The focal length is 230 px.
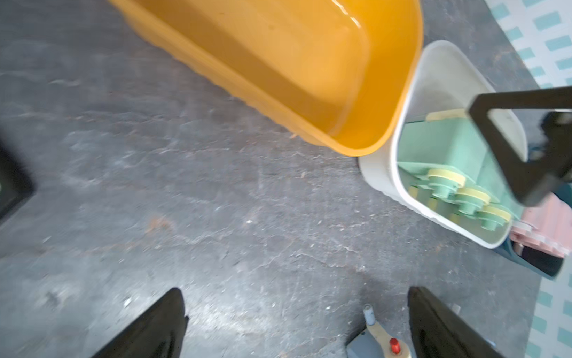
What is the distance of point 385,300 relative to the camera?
312mm

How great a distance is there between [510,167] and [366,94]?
5.42 inches

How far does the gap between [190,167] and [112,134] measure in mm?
56

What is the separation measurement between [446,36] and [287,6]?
260 millimetres

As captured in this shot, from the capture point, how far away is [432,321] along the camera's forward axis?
2.94 inches

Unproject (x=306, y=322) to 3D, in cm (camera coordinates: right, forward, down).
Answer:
(2.3, 26.0, 14.6)

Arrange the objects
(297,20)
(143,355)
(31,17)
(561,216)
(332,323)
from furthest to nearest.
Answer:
(561,216)
(332,323)
(297,20)
(31,17)
(143,355)

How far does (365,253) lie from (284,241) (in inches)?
4.53

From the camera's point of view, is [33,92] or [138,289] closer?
[33,92]

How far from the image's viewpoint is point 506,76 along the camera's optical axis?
405mm

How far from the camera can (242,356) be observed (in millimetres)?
231

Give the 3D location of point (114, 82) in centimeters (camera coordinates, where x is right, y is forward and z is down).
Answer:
(-12.3, 17.0, -6.5)

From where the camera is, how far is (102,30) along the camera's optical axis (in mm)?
164

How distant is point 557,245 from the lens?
36.4cm

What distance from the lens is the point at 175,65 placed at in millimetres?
185

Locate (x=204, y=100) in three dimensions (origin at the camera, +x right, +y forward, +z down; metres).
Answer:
(-0.068, 0.196, -0.062)

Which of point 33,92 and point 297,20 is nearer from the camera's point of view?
point 33,92

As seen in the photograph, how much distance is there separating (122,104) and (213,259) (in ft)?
0.445

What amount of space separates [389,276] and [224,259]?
0.223 meters

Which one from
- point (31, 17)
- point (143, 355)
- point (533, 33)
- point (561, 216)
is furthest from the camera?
point (533, 33)

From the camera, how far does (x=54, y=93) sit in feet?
0.517

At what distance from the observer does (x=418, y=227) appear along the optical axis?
1.082 feet

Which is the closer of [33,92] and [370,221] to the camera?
[33,92]
